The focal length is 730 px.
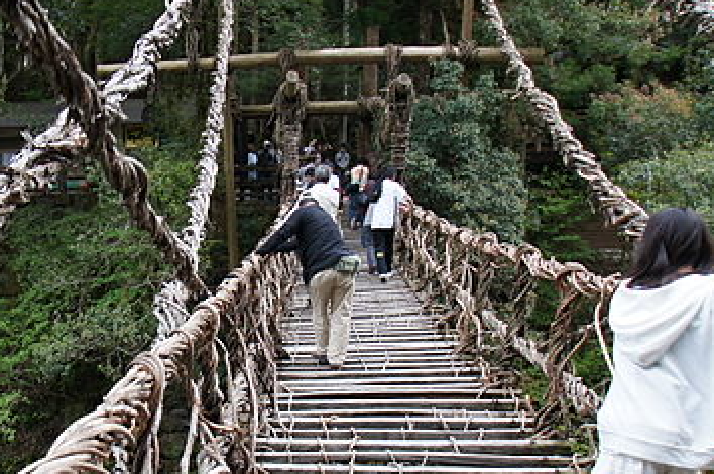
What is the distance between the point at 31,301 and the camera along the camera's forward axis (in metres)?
6.51

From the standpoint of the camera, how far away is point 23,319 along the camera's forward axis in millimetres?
6371

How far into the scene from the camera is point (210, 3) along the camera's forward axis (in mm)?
9583

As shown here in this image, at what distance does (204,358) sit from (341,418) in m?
1.13

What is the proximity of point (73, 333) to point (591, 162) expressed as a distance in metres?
4.36

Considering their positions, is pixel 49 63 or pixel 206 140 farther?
pixel 206 140

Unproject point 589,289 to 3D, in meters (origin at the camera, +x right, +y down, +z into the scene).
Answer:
(0.68, 0.18, 2.43)

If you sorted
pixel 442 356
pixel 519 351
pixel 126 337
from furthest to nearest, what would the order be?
pixel 126 337 > pixel 442 356 > pixel 519 351

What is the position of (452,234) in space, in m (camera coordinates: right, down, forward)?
(0.50, 0.01, 4.41)

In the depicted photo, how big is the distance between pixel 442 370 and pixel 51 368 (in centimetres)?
375

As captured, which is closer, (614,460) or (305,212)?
(614,460)

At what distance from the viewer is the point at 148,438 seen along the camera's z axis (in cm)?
113

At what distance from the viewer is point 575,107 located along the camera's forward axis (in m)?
10.5

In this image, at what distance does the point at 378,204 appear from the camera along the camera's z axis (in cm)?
593

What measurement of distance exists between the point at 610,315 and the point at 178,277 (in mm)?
1298

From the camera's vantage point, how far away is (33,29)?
1264mm

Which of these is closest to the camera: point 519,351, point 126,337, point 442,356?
point 519,351

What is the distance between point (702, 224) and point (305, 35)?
869 cm

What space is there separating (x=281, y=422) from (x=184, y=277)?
0.77m

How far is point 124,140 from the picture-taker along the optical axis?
916 centimetres

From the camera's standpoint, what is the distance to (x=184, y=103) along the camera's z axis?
8.93 m

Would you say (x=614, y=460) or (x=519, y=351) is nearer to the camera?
(x=614, y=460)

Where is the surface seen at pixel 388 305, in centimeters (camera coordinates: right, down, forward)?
(17, 49, 520)
